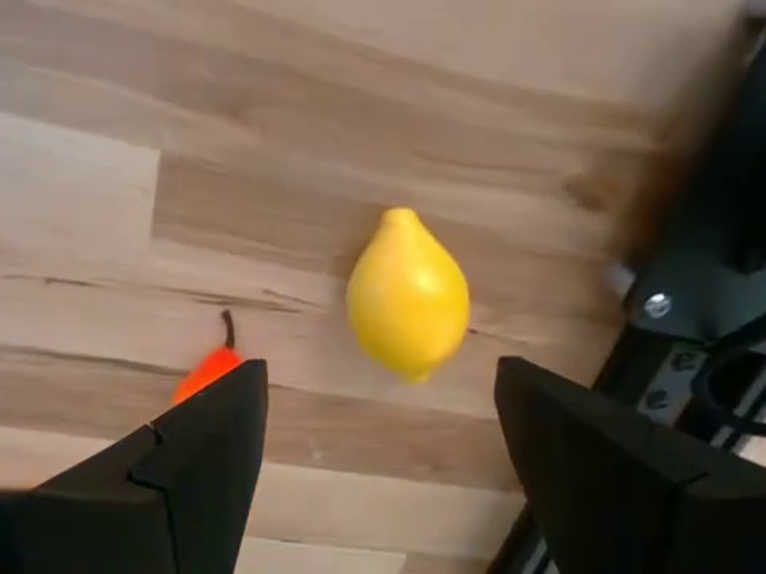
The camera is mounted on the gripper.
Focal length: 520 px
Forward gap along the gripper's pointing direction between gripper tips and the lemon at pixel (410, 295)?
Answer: Looks like 64 millimetres.
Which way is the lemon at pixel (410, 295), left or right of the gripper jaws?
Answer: I'm going with right.
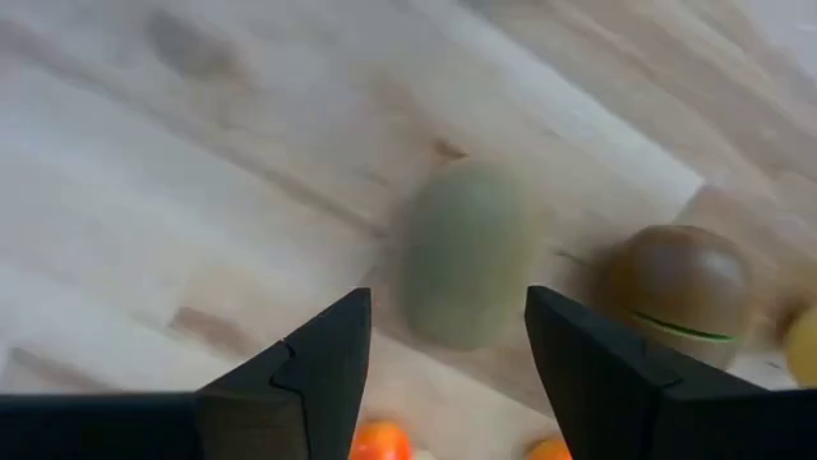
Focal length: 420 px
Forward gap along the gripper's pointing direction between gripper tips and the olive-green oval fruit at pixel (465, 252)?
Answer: Looks like 68 millimetres.
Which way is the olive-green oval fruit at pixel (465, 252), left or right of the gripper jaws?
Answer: I'm going with right.
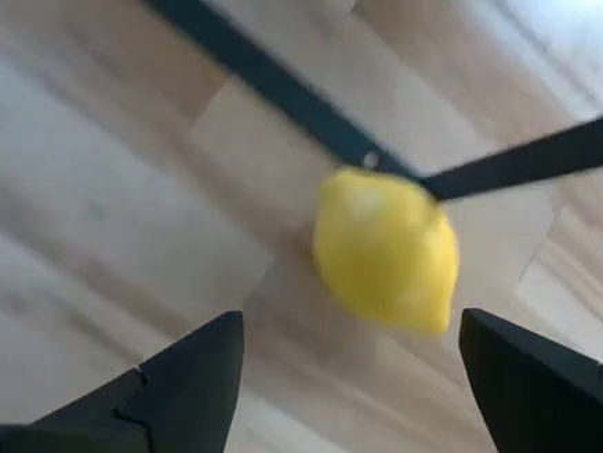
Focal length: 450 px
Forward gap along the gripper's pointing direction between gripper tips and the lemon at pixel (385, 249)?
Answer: Looks like 25 millimetres.
